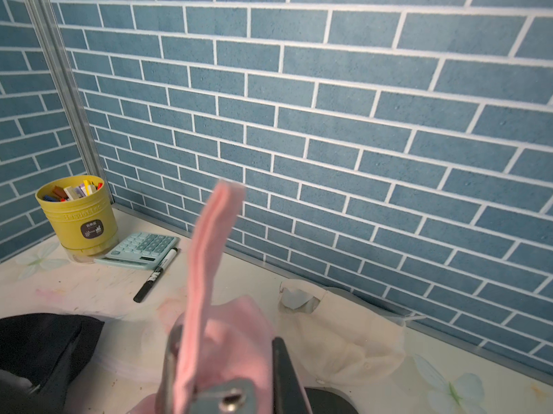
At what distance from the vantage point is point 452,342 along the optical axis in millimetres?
473

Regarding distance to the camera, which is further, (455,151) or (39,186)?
(39,186)

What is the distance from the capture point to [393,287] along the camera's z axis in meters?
0.50

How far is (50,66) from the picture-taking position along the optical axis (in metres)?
0.54

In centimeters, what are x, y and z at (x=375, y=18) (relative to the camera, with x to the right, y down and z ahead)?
(13.0, -23.3, 32.6)

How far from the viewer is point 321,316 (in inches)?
13.57

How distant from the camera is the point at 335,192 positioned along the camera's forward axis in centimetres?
45.1

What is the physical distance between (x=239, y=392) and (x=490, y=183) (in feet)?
1.45

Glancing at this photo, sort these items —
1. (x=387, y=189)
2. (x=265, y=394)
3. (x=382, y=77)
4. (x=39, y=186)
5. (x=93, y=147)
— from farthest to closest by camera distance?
(x=93, y=147), (x=39, y=186), (x=387, y=189), (x=382, y=77), (x=265, y=394)

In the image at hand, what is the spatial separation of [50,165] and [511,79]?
3.094 feet

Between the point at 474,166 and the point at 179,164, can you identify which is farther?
the point at 179,164

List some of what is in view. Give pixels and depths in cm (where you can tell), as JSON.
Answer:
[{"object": "marker", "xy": [157, 274], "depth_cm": 49.9}, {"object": "strap", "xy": [210, 251]}]

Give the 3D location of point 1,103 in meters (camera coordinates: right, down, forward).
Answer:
(-0.608, -0.213, 0.483)

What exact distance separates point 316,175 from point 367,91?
0.15m

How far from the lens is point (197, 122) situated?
0.49 meters

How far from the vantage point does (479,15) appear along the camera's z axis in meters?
0.29

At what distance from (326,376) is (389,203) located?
28.3 centimetres

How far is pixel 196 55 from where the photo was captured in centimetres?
43.0
